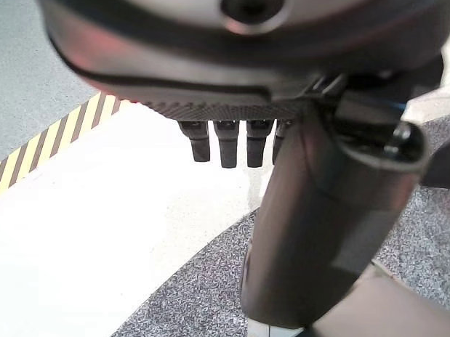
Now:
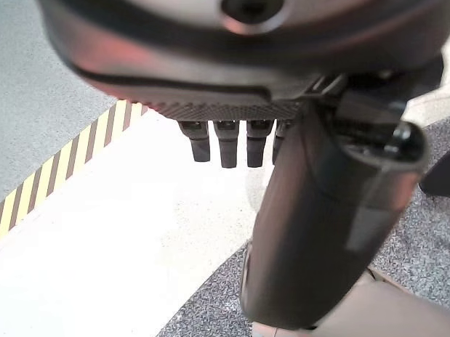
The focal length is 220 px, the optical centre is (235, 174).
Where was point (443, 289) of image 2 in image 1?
[431, 278]
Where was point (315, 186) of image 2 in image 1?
on the gripper
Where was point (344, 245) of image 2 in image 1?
on the gripper
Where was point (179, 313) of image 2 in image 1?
[171, 279]
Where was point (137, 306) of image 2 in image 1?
[129, 269]
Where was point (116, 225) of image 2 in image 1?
[117, 191]
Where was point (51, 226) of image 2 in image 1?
[52, 186]
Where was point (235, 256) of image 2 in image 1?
[230, 229]
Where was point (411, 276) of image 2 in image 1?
[400, 262]
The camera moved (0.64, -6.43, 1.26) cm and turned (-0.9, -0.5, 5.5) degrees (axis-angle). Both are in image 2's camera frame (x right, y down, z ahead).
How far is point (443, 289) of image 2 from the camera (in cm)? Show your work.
In image 1: (431, 278)
Lens distortion: small
Without the rotation = (431, 278) rotated by (0.9, 0.5, -5.5) degrees = (442, 255)
Parallax in y = 255 - 289 = -34 px
Pixels from centre = 255 - 174 = 81 px
Depth = (focal length · move down - pixels from centre · move ahead) / parallax = (220 · (-6.43) - 81 · 1.26) / (-34) = (-1414.6 - 102.06) / (-34) = -1516.66 / (-34) = 44.6 cm
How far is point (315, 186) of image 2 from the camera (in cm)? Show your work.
In image 1: it moves with the camera, so can't triangulate
Depth by eye ≈ 6.7 cm
